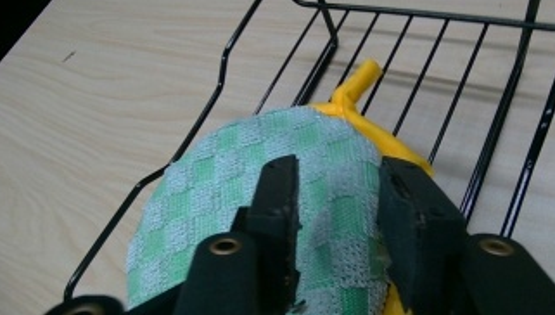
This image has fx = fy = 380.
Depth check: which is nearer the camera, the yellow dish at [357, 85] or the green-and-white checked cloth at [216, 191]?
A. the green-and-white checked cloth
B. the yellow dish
A. the green-and-white checked cloth
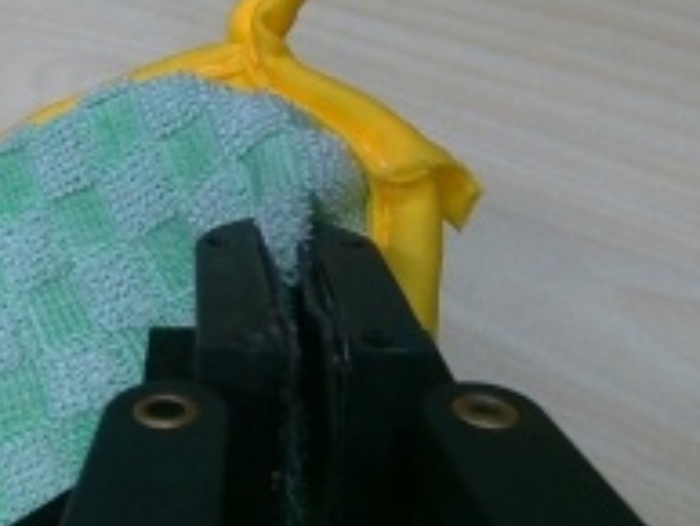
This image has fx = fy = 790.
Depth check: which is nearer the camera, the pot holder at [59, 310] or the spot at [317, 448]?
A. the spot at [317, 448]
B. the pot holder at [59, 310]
A. the spot at [317, 448]
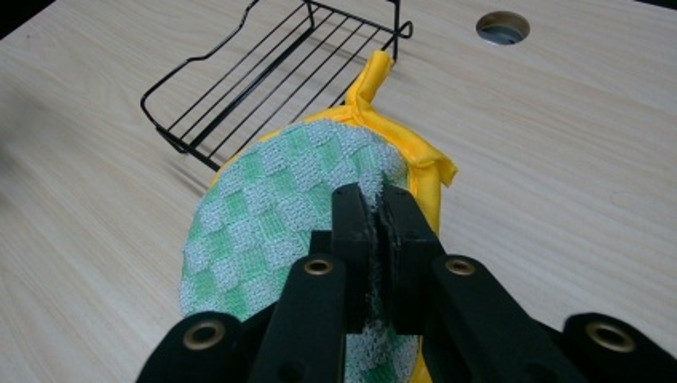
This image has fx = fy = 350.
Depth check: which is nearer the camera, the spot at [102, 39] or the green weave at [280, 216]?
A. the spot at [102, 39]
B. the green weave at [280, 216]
B. the green weave at [280, 216]
